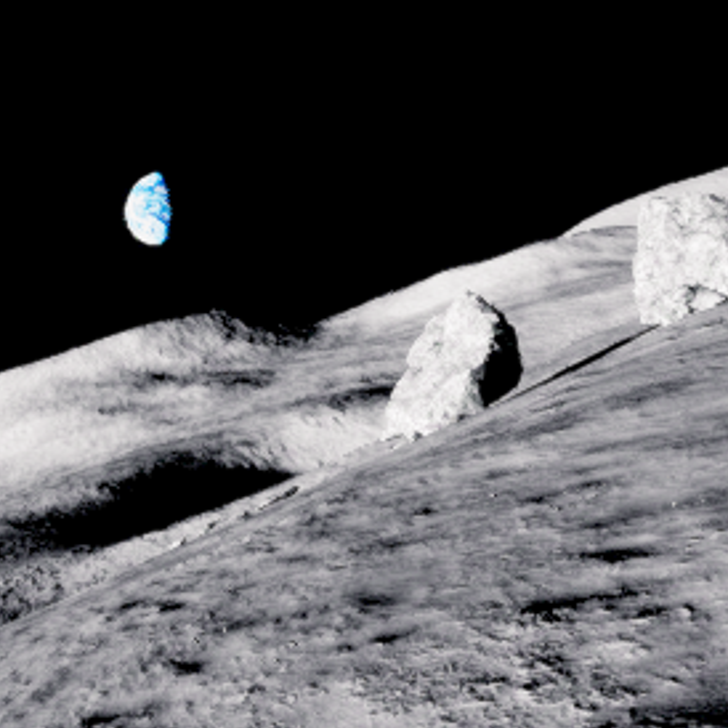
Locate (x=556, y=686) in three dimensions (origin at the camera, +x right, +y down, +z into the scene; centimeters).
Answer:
(111, 197, 542)

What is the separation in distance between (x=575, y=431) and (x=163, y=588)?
7.42 m

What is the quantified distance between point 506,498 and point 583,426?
3910mm

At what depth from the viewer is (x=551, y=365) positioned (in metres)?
63.5

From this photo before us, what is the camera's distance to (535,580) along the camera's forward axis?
755 centimetres

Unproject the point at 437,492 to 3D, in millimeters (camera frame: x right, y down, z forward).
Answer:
(1031, 2075, 13856)

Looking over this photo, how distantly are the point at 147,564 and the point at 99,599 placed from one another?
1011 cm

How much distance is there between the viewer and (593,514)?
361 inches

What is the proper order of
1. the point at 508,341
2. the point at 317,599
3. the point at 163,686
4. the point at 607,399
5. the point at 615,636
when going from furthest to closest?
the point at 508,341 > the point at 607,399 > the point at 317,599 > the point at 163,686 > the point at 615,636

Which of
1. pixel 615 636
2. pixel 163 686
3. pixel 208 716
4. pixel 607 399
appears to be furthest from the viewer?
pixel 607 399

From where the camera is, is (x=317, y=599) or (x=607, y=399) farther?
(x=607, y=399)

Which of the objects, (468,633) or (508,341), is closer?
(468,633)

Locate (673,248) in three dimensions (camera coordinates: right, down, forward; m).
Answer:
(13.36, -5.08, 41.14)

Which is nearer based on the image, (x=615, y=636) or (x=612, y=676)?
(x=612, y=676)

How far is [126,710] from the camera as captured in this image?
7488 mm

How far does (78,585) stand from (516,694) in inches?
2762

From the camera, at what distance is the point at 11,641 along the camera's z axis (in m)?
15.4

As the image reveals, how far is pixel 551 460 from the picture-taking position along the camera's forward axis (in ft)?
43.1

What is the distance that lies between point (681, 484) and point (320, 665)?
4.25 meters

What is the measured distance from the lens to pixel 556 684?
5.46m

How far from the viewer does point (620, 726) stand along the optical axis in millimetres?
4753

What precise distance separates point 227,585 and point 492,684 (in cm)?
701

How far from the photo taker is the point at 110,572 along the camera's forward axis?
69917 millimetres
